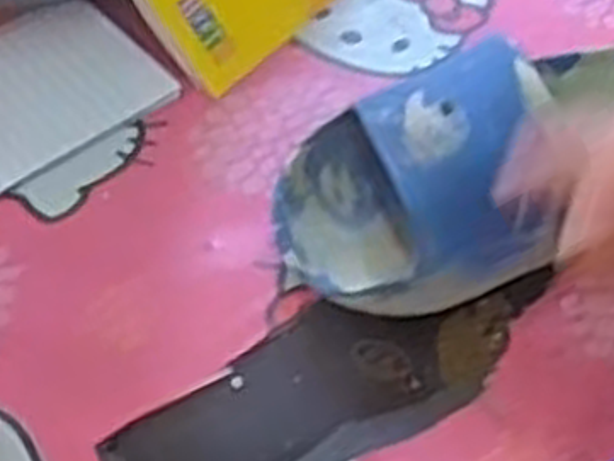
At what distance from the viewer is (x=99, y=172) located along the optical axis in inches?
19.90

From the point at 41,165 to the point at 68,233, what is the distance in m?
0.04

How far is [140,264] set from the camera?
475 millimetres

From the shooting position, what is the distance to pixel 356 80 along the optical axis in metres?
0.53

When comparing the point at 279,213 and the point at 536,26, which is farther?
the point at 536,26

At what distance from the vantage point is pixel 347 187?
48.3cm

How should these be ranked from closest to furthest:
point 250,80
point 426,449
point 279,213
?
point 426,449
point 279,213
point 250,80

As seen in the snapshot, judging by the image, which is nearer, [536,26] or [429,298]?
[429,298]

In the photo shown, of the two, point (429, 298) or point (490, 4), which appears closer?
point (429, 298)

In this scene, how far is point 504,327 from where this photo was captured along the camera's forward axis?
45.3 cm

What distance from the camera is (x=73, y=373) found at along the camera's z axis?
1.452 feet

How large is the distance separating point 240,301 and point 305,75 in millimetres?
118

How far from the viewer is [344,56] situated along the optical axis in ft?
1.78

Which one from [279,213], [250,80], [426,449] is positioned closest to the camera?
[426,449]

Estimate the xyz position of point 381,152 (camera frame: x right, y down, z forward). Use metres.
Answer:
(0.025, -0.027, 0.451)

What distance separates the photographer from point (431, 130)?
0.45 metres

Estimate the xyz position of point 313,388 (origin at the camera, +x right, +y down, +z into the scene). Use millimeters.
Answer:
(2, 52, 438)

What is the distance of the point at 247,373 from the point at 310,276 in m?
0.04

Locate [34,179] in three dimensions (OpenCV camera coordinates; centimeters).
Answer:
(-10.4, -2.0, 50.4)

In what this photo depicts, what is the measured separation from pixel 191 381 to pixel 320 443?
50 millimetres

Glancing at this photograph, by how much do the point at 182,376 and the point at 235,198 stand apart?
0.08m

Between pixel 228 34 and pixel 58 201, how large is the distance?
0.330 ft

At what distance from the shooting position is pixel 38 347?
1.477ft
